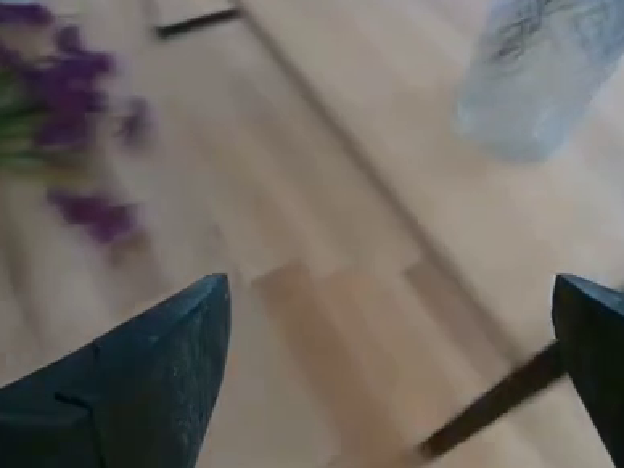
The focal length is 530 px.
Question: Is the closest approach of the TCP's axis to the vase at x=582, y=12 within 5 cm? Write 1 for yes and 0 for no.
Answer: 0

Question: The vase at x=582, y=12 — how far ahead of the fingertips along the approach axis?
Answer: Roughly 9.3 cm

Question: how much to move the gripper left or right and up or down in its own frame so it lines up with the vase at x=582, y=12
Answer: Right: 6.8 cm; up: 5.5 cm

